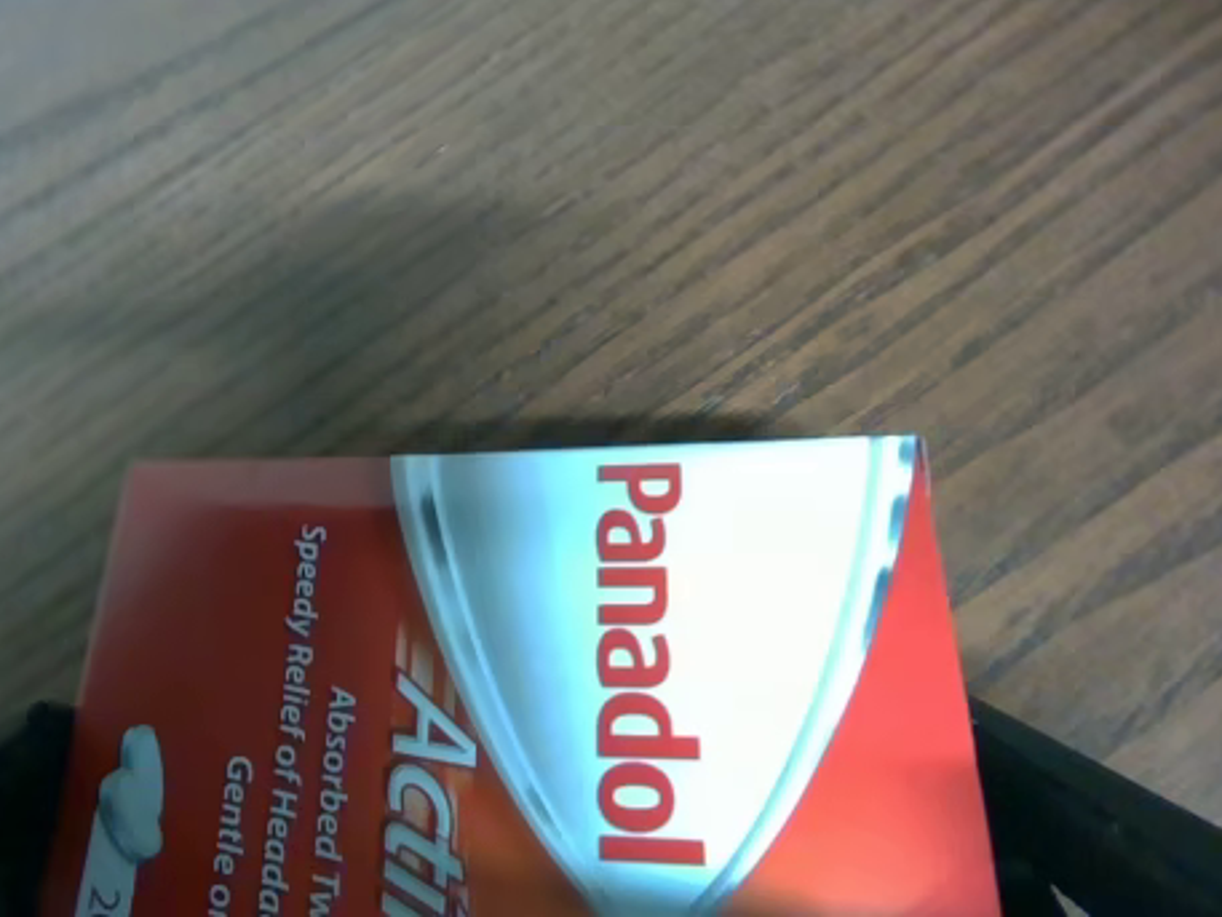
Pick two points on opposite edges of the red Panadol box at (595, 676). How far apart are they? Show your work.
Physical size ~ 8.3 cm
Edges: (86, 676), (958, 676)
Size in the image = 958 - 86 = 872 px
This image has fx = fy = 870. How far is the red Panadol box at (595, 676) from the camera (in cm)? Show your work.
Distance = focal length * physical size / size in the image = 870 * 8.3 / 872 = 8.3 cm
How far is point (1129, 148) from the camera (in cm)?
12.6
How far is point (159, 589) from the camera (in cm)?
9.2
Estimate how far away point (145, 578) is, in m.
0.093
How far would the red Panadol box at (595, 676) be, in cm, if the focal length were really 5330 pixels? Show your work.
Distance = focal length * physical size / size in the image = 5330 * 8.3 / 872 = 50.7 cm
